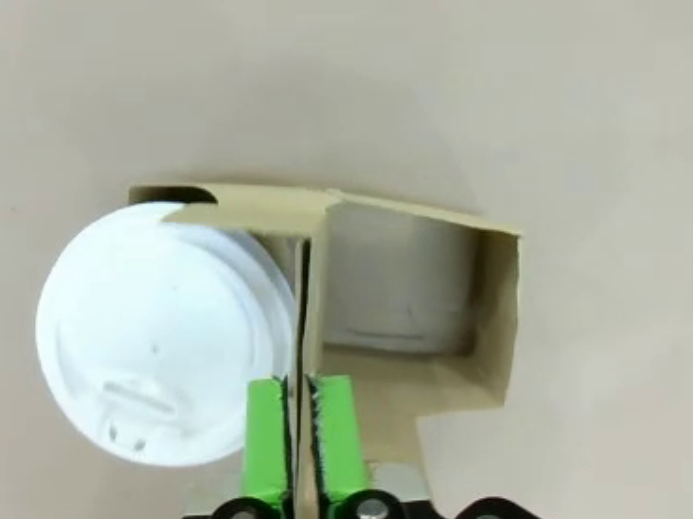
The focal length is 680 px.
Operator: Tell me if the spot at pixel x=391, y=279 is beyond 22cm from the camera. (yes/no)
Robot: yes
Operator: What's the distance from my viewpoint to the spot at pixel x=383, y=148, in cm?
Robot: about 37.8cm
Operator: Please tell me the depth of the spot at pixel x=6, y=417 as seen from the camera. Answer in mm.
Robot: about 393mm
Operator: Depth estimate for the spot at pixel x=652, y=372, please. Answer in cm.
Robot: about 39.3cm
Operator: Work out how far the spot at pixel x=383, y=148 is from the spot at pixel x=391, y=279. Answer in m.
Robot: about 0.074m
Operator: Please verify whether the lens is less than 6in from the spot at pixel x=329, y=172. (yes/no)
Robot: no
